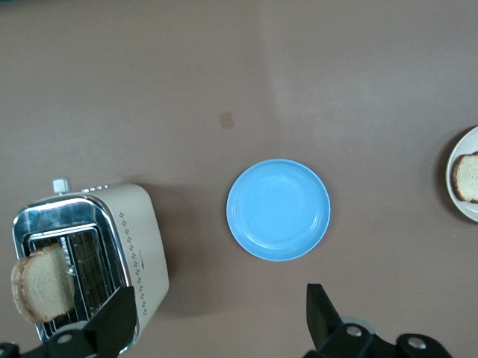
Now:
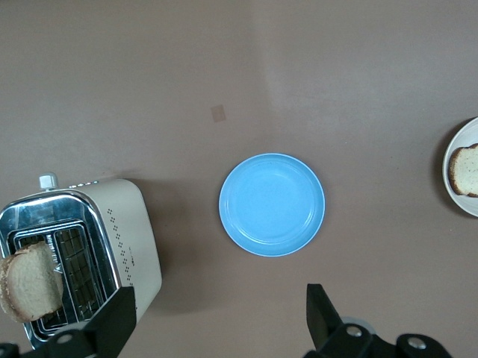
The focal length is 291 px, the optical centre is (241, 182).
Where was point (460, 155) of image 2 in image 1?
[463, 162]
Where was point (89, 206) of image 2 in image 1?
[102, 210]
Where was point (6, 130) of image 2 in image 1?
[19, 135]
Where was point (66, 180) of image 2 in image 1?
[78, 184]
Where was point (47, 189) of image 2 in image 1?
[60, 193]
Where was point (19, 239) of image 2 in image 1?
[33, 242]
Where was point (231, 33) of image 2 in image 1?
[239, 43]
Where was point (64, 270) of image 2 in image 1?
[77, 272]
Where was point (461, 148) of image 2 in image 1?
[464, 155]
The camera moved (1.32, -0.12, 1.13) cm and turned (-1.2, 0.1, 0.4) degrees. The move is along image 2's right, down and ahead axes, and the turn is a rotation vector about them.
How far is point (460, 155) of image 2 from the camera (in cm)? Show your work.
In image 1: (463, 162)
Lens distortion: small
With the camera's turn undone = (463, 162) rotated by (1.2, -0.1, -0.4) degrees = (462, 154)
Parallax in x = 462 - 460 = 2 px, too small to triangulate
Estimated depth ~ 53.0 cm
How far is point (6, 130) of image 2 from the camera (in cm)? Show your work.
In image 1: (19, 135)
Lens distortion: small
With the camera's turn undone = (19, 135) rotated by (1.2, -0.1, -0.4) degrees = (17, 130)
Parallax in x = 17 - 6 = 11 px
Pixels from centre = 17 - 241 = -224 px
Depth = (focal length * move right - pixels from centre * move ahead) / parallax = (291 * 1.32 - (-224) * 1.13) / 11 = (384.12 - (-253.12)) / 11 = 637.24 / 11 = 57.9 cm
